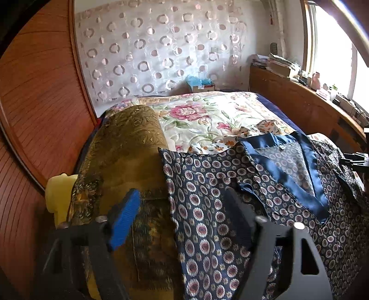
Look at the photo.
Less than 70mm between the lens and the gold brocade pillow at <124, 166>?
No.

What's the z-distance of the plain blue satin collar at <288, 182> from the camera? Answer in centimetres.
Around 20.3cm.

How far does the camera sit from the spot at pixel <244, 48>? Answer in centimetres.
Looks like 148.2cm.

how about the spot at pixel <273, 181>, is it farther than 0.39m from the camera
No.

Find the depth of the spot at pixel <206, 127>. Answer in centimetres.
Looks like 83.5cm.

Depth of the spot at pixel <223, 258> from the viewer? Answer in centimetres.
Estimated at 13.3cm.

